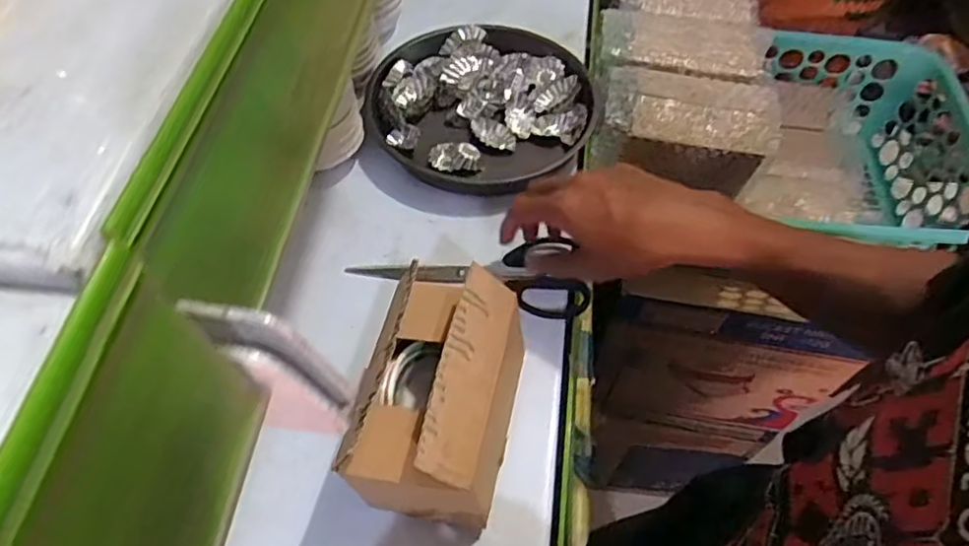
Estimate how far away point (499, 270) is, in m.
0.495
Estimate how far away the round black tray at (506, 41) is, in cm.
60.4
